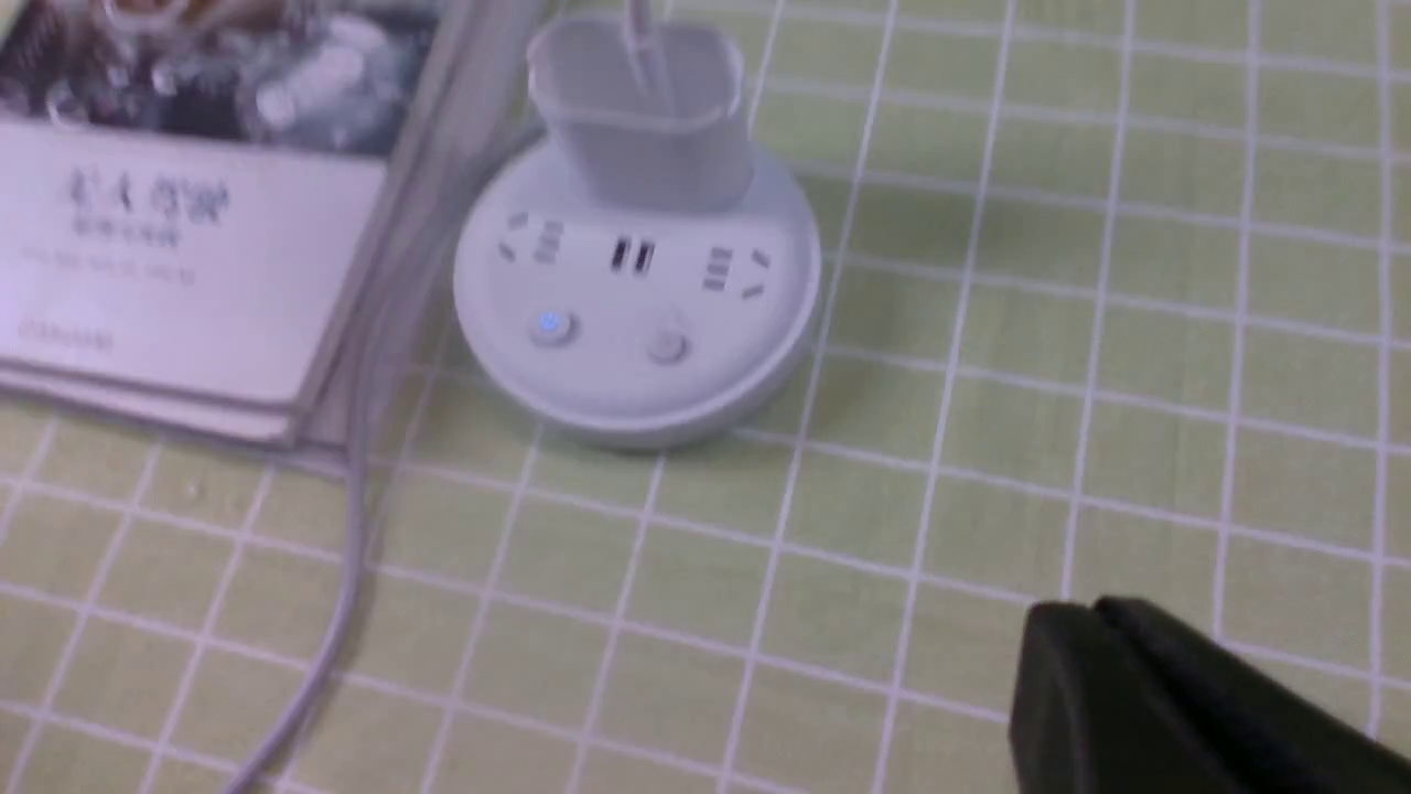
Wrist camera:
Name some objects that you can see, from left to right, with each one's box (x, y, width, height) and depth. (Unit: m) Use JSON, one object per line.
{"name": "book", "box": [0, 0, 545, 451], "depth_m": 0.378}
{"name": "round white power strip", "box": [453, 142, 369, 307], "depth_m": 0.349}

